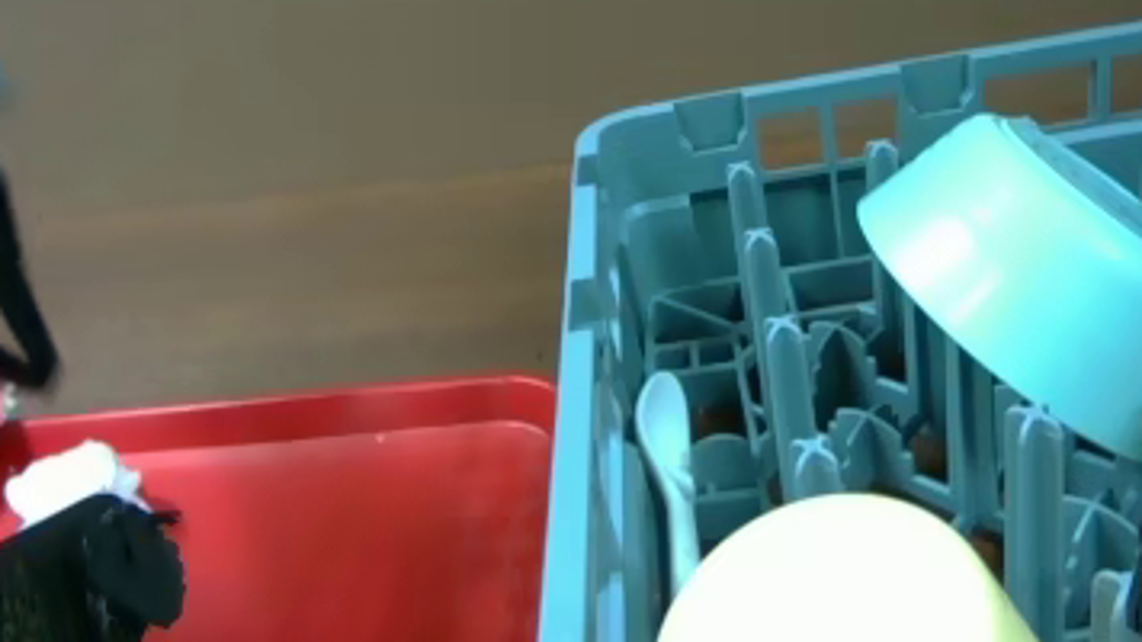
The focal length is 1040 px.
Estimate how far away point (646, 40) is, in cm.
61.3
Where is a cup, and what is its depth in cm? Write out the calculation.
Location: (861, 621)
Opposite edges: (665, 621), (1024, 621)
Span in pixels = 1024 - 665 = 359 px
True span ≈ 5.5 cm
Depth = focal length × true span / span in pixels = 1040 × 5.5 / 359 = 15.9 cm
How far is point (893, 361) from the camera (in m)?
0.394
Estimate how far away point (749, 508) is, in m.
0.337
